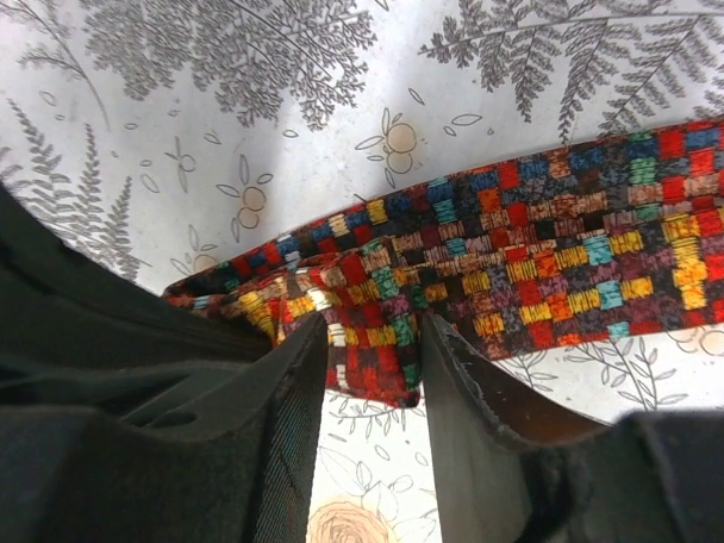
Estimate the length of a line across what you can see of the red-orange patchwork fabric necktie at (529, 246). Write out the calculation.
Actual span ~ 5.8 cm
Edge pixels: (513, 159), (549, 347)
Apparent span = sqrt((549 - 513)**2 + (347 - 159)**2) = 191 px
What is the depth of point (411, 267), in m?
0.17
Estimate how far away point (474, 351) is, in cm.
11.1
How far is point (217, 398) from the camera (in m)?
0.09
